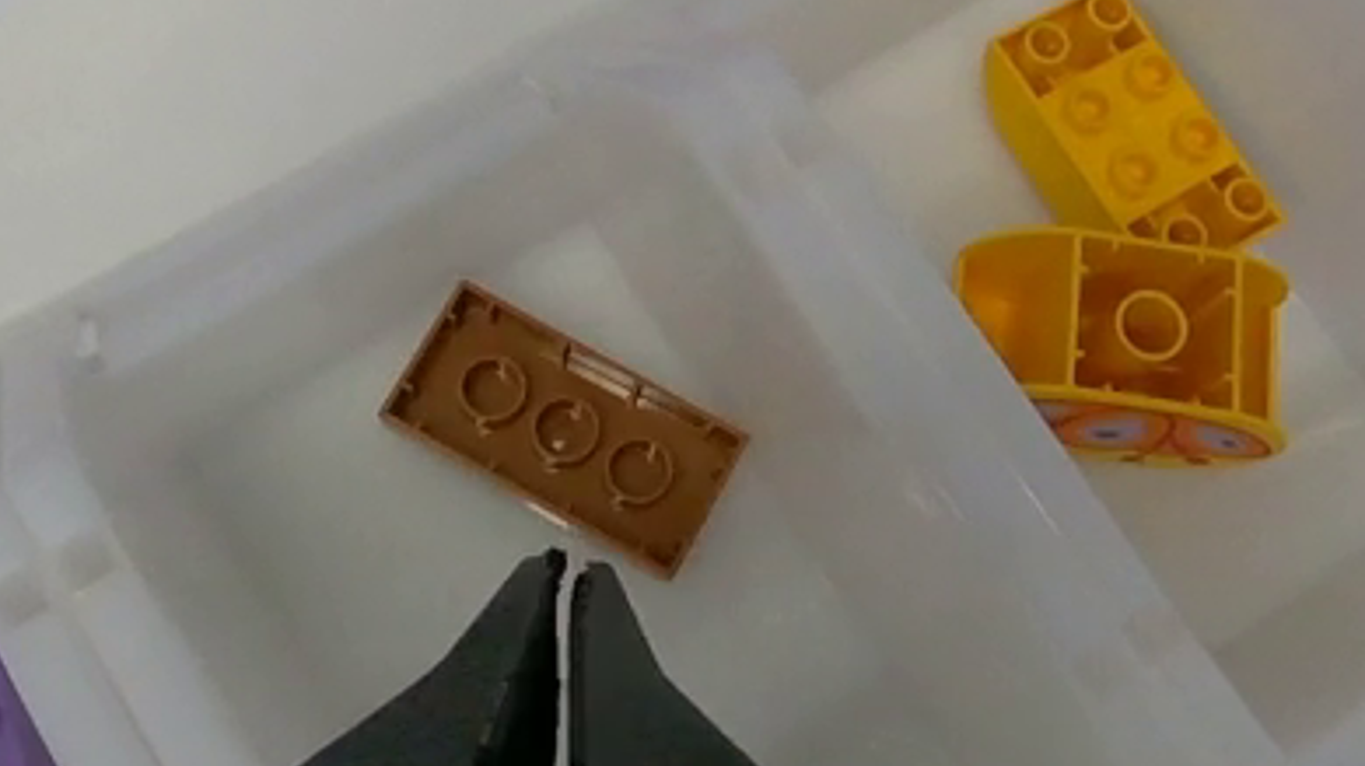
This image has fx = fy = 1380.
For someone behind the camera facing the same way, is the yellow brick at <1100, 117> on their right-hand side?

Yes

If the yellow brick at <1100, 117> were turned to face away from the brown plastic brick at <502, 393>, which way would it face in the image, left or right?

Right

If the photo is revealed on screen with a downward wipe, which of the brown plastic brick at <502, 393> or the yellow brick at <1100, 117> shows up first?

The yellow brick

